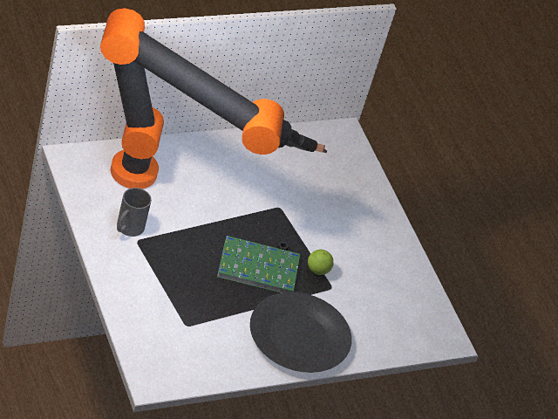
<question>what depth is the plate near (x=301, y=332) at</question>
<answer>around 4.88 m</answer>
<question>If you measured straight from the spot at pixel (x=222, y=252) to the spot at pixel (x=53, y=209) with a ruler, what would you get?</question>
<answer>around 0.62 m</answer>
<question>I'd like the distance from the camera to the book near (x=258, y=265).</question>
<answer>around 4.99 m</answer>
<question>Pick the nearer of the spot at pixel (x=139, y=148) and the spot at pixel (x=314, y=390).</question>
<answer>the spot at pixel (x=139, y=148)</answer>
